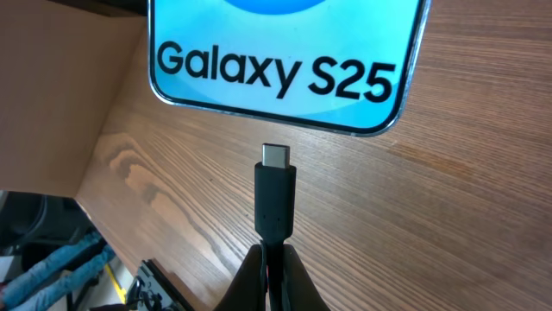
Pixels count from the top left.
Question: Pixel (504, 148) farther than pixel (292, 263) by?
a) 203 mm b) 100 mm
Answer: a

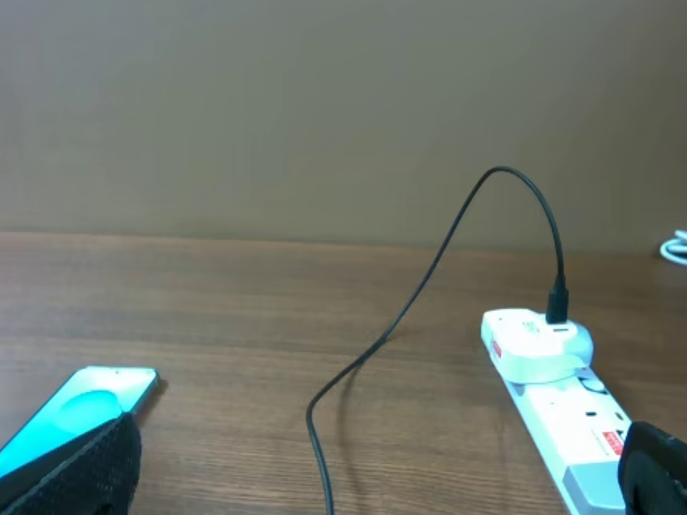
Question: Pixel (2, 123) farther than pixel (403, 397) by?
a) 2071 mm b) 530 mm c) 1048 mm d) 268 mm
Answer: d

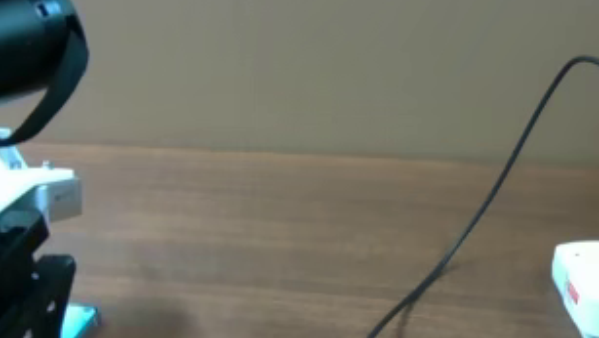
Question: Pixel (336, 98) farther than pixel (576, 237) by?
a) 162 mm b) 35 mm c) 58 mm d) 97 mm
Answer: a

